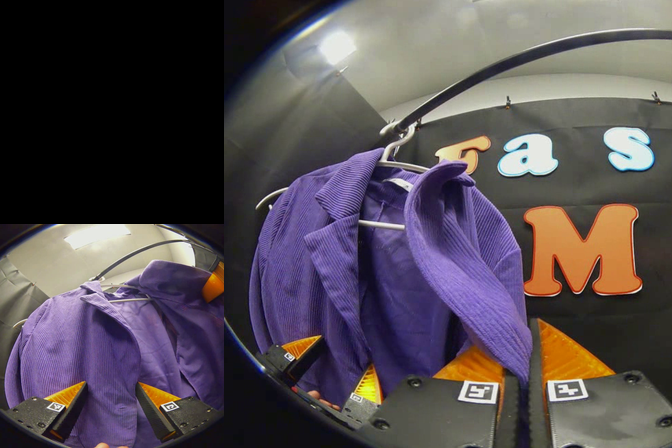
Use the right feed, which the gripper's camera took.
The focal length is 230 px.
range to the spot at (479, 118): 105.4 cm
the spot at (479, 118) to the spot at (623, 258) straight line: 101.9 cm
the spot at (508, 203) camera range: 74.0 cm
